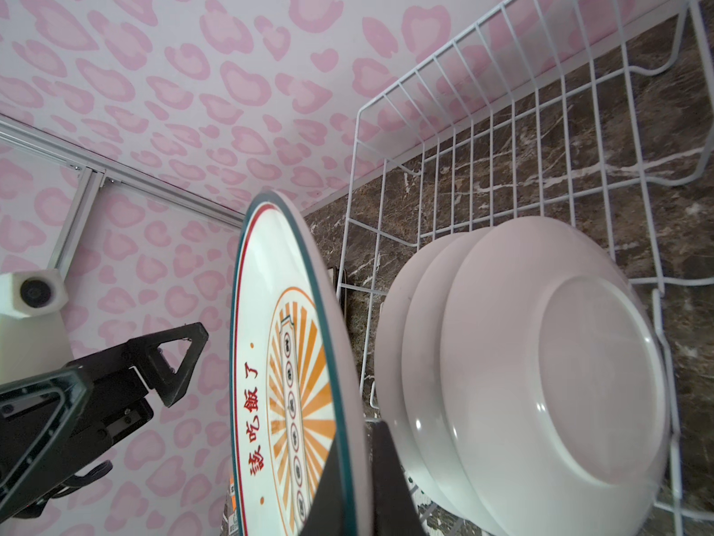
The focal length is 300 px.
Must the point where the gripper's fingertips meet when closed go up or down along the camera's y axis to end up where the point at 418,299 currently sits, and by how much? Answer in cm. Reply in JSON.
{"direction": "up", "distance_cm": 3.2}

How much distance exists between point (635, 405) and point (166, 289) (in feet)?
2.676

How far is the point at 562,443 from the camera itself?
0.508 ft

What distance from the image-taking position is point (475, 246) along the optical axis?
194mm

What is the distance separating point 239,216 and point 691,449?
34.19 inches

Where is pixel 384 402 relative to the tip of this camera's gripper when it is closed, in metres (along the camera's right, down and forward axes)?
(0.019, 0.031, 0.101)

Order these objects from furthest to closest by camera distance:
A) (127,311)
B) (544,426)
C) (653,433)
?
(127,311)
(653,433)
(544,426)

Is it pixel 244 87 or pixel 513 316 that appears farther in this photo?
pixel 244 87

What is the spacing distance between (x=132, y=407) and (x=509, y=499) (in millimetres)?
288

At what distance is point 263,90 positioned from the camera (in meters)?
0.458

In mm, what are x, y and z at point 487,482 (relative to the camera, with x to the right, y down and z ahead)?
(68, 105, 155)

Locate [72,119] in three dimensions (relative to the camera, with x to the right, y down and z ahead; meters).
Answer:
(-0.517, -0.254, 0.550)

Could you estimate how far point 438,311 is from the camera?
0.184 meters

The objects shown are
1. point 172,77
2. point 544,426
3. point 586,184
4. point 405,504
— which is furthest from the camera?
point 172,77

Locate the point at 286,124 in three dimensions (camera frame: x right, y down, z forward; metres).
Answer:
(-0.121, -0.230, 0.516)

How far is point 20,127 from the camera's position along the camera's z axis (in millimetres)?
561

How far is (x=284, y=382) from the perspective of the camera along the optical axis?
0.539 feet

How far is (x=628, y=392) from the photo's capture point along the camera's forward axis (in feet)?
0.601

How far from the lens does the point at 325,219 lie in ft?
2.133

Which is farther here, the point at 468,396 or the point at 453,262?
the point at 453,262

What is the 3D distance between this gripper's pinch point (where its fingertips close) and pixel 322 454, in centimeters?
3.7

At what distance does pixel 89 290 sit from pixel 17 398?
588 mm

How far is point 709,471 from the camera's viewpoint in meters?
0.201

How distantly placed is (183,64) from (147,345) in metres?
0.382

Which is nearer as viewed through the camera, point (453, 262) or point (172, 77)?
point (453, 262)

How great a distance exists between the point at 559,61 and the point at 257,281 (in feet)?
1.373

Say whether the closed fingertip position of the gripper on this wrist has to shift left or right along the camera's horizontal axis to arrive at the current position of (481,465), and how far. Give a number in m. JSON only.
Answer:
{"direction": "right", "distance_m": 0.065}
